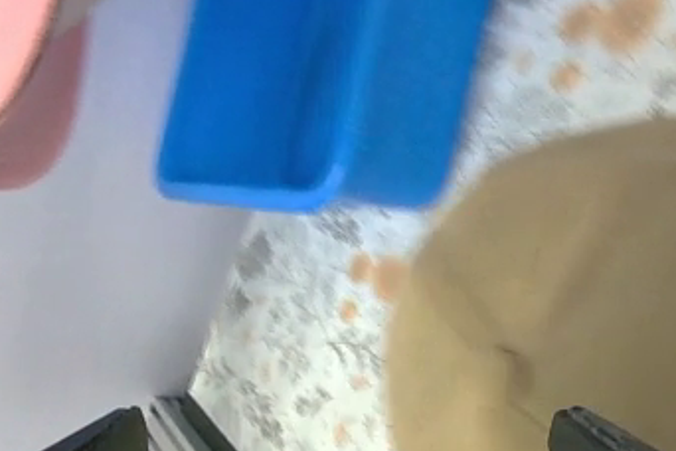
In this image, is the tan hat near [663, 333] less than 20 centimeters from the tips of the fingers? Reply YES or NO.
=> YES.
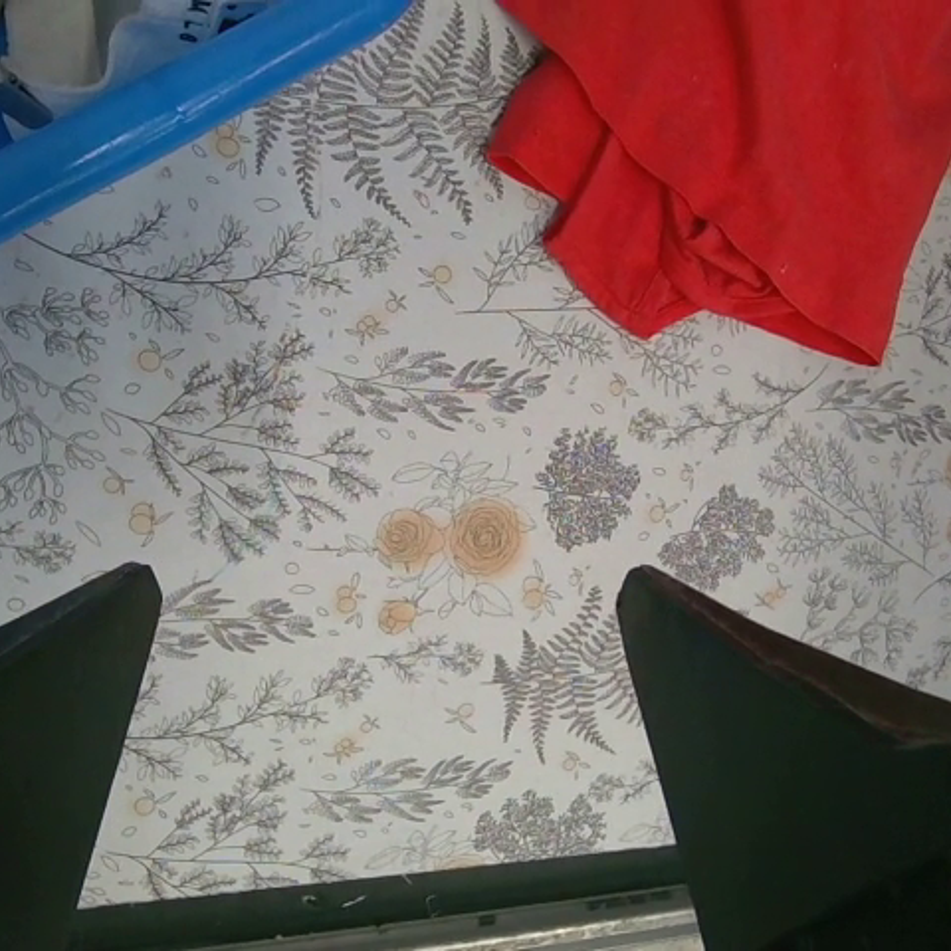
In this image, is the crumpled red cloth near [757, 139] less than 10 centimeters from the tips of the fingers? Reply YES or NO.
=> NO.
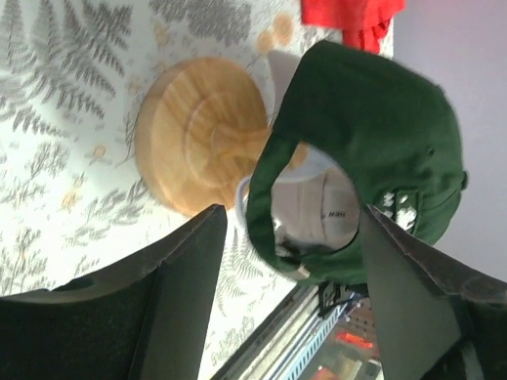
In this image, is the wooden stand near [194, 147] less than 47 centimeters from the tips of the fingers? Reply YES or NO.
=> YES.
